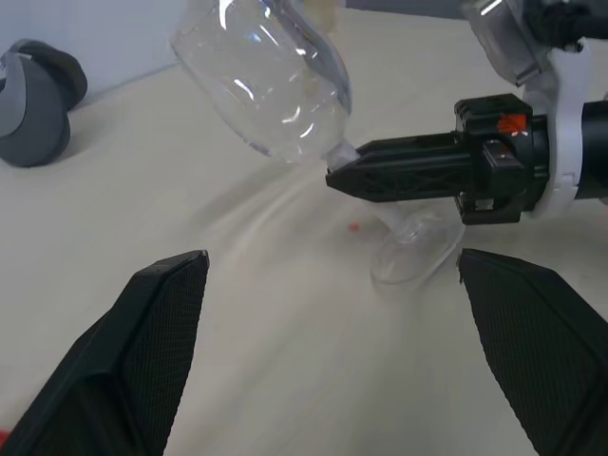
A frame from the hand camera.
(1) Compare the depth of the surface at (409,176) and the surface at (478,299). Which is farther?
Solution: The more distant is the surface at (409,176).
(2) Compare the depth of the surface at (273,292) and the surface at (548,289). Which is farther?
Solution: The more distant is the surface at (273,292).
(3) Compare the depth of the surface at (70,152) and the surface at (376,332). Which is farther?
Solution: The more distant is the surface at (70,152).
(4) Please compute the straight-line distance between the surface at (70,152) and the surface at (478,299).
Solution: About 17.8 inches, straight-line.
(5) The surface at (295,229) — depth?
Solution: The depth is 11.3 inches.
